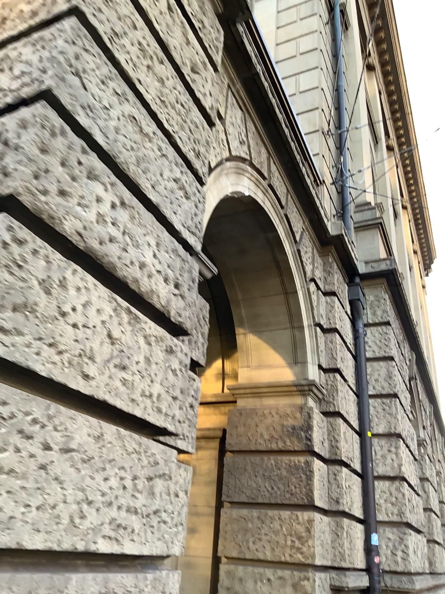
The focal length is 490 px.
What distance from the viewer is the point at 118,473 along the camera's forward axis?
190 centimetres

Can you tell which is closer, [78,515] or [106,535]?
[78,515]

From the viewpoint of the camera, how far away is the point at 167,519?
7.05 ft

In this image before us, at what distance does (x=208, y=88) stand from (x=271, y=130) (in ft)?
5.32

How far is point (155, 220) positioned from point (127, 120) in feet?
1.58

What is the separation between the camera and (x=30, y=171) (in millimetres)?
1718

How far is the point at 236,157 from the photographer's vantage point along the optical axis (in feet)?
13.9

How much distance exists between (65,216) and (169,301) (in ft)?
2.56

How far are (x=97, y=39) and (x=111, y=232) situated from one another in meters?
0.90

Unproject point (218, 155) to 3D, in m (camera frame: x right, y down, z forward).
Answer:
(-0.03, -1.02, 3.72)

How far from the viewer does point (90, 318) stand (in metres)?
1.88

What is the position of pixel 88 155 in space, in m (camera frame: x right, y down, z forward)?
(-0.55, -0.55, 2.02)

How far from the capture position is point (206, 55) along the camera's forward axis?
344cm

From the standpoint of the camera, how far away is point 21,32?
2.21 meters

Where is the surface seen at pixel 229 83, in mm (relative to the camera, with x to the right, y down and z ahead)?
(68, -1797, 4277)

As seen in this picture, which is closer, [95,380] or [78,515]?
[78,515]

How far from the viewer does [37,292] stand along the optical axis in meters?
1.65

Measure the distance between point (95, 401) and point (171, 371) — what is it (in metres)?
0.57

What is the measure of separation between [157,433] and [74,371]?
0.76 meters

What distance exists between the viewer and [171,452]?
7.79 ft

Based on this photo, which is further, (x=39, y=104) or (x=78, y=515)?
(x=39, y=104)
